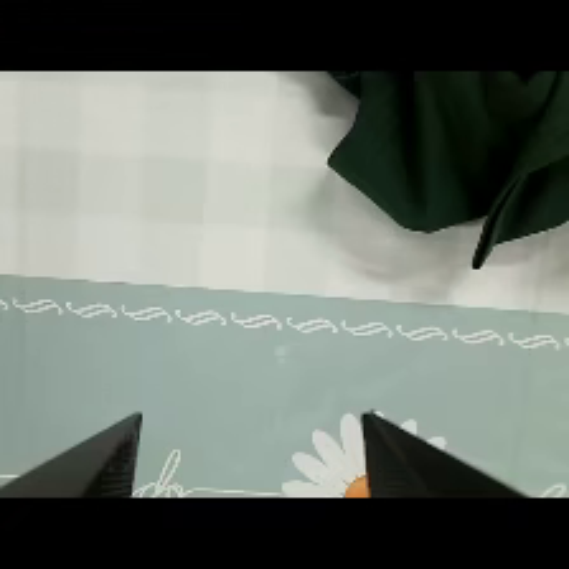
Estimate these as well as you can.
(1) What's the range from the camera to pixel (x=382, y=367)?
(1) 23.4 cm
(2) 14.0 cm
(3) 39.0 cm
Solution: (3)
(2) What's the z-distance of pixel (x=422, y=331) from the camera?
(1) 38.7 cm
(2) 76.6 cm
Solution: (1)
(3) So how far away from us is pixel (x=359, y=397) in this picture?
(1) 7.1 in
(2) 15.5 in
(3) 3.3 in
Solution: (2)
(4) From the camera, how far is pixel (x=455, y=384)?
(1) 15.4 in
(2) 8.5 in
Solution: (1)
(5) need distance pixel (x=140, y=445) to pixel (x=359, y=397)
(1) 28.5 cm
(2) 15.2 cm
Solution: (2)
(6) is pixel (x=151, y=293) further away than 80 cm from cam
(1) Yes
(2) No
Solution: (2)
